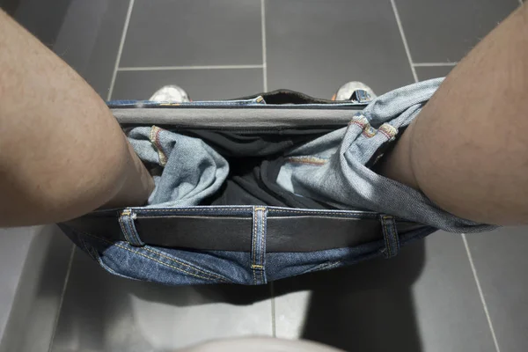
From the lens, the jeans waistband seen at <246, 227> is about 0.445 meters away.
